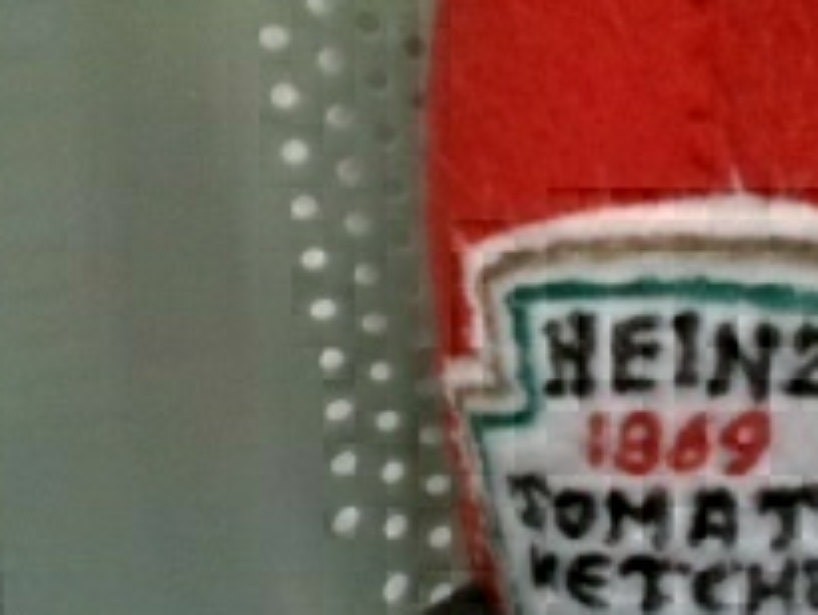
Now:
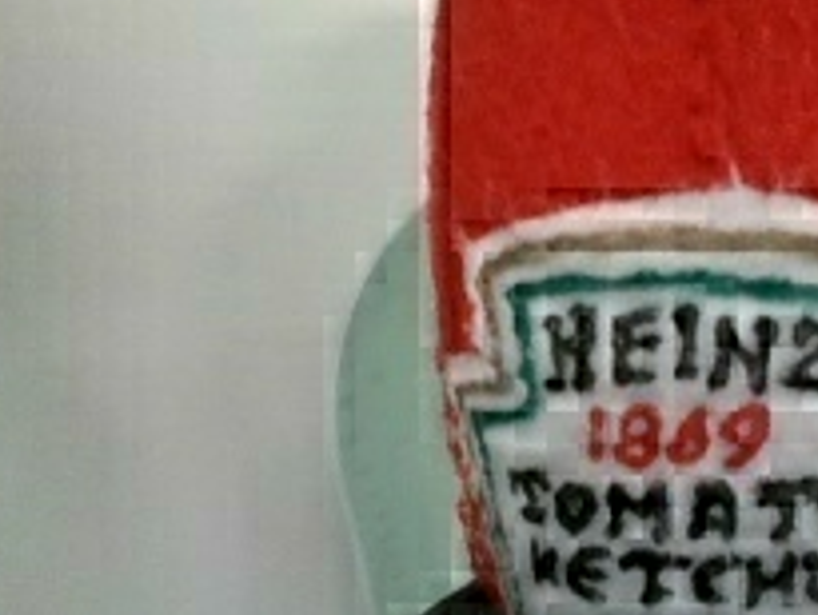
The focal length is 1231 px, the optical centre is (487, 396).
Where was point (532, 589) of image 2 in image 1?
moved
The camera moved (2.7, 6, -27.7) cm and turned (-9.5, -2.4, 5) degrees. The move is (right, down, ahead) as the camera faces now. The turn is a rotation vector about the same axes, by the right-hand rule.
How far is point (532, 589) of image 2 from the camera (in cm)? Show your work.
Same point in image 1: it moved, so can't triangulate
Depth ≈ 13.9 cm
